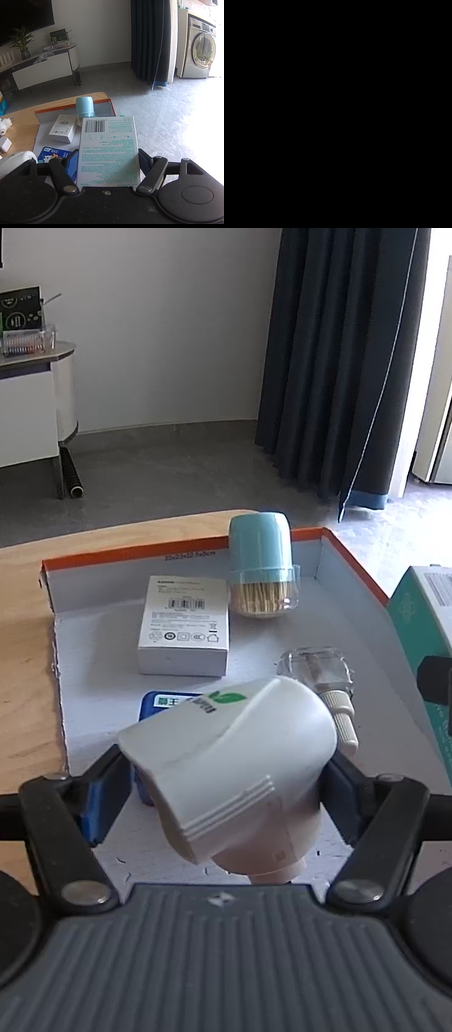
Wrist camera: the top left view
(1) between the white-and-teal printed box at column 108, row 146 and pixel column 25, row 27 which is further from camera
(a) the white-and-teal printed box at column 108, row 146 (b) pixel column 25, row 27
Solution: (b)
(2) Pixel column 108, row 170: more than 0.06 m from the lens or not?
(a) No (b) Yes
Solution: (b)
